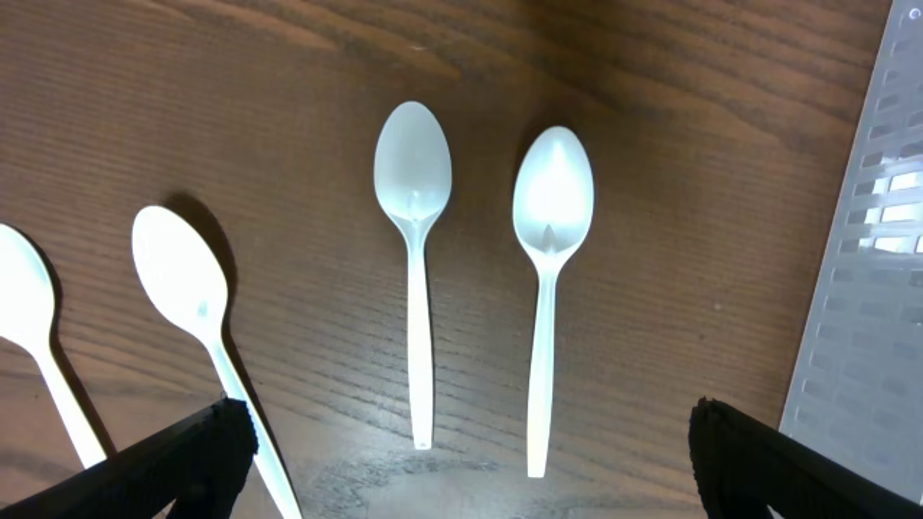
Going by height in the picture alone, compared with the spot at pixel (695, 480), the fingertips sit higher.
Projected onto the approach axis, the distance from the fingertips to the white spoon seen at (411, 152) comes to 152 mm.
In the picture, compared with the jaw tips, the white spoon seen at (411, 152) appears higher.
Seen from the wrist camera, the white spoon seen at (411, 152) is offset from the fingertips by 25 mm to the left.
